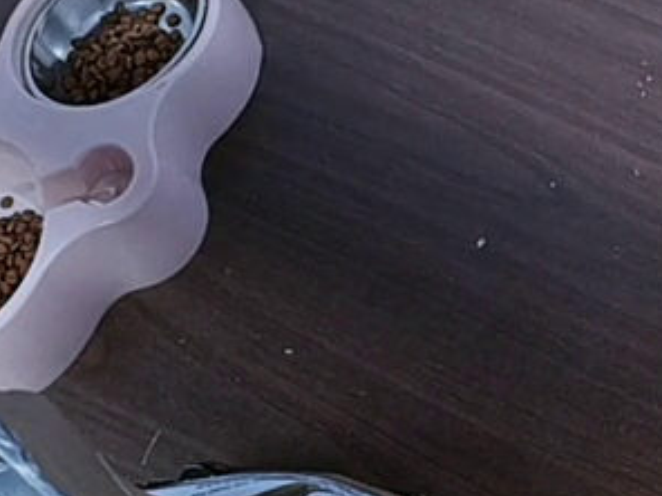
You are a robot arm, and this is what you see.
<question>Please report the distance between the lens and the surface at column 202, row 313.
[a] 0.39 m
[b] 0.22 m</question>
<answer>a</answer>
<question>What is the depth value of the surface at column 195, row 202?
[a] 0.57 m
[b] 0.40 m</question>
<answer>b</answer>
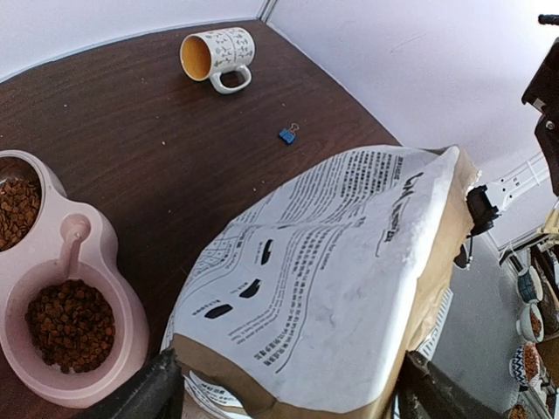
<question>Please report the distance between the lens and the surface at column 335, row 277.
[a] 0.13 m
[b] 0.08 m
[c] 0.05 m</question>
<answer>a</answer>
<question>What is the depth value of the surface at column 293, row 174?
[a] 0.78 m
[b] 0.29 m
[c] 0.18 m
[d] 0.48 m</question>
<answer>d</answer>
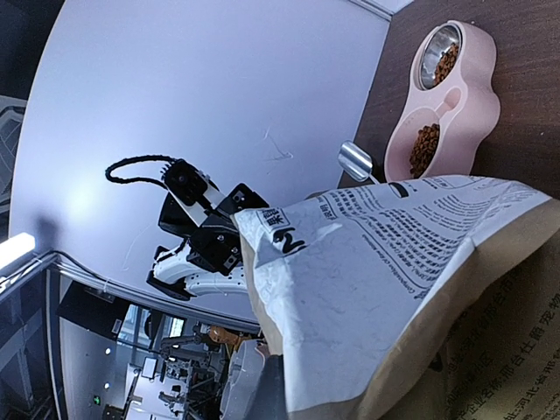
<question>Please report the distance between the lens and the surface at column 73, row 94.
[a] 0.63 m
[b] 0.29 m</question>
<answer>a</answer>
<question>What is the depth value of the surface at column 367, row 357?
[a] 0.06 m
[b] 0.08 m</question>
<answer>b</answer>
